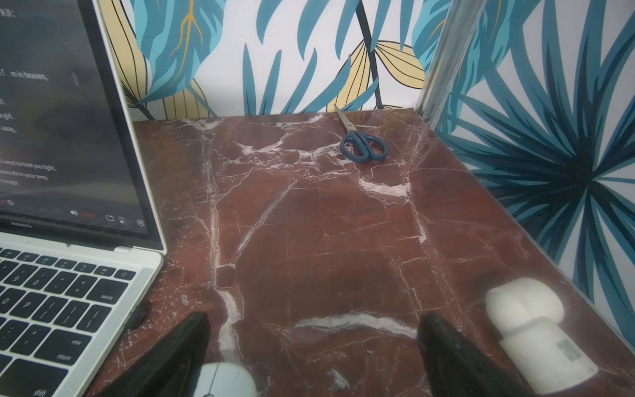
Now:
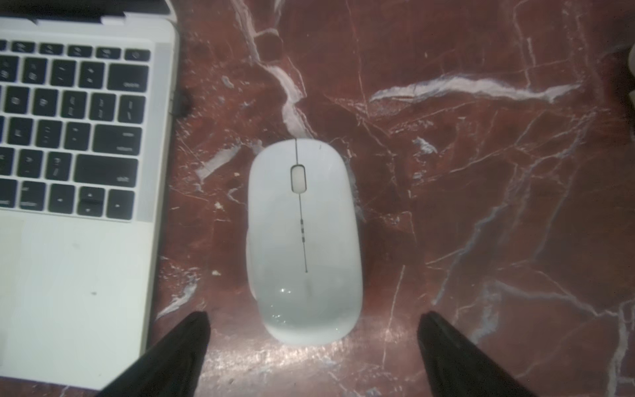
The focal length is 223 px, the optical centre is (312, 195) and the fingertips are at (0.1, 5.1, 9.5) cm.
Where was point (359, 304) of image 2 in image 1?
out of view
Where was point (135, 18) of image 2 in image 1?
[138, 250]
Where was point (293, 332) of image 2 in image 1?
out of view
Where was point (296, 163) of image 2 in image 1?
[208, 392]
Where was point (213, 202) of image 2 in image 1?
out of view
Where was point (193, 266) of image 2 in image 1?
out of view
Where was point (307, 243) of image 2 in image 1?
out of view
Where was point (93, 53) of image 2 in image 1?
[94, 270]
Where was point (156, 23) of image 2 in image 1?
[151, 255]
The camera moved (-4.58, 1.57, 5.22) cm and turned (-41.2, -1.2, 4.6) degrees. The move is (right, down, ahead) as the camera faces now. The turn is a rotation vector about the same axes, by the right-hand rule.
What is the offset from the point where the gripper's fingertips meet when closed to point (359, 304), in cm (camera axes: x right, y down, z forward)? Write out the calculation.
In image 1: out of view, so can't triangulate
Depth by eye: about 12.3 cm
Right of the camera: about 2.6 cm
Down from the camera: about 5.6 cm
Offset = (right, down, depth) - fingertips = (2.6, 5.6, 12.3) - (0.1, 5.1, 9.5) = (2.5, 0.5, 2.8) cm
Would the fingertips close on that exact spot? no
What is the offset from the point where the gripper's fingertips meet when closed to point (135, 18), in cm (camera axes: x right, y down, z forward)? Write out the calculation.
In image 1: (138, 250)
Lens distortion: small, but non-square pixels can throw off triangulation
Depth by eye: about 14.1 cm
Right of the camera: about -11.2 cm
Down from the camera: about -10.5 cm
Offset = (right, down, depth) - fingertips = (-11.2, -10.5, 14.1) - (0.1, 5.1, 9.5) = (-11.3, -15.6, 4.6) cm
Would the fingertips close on that exact spot? no
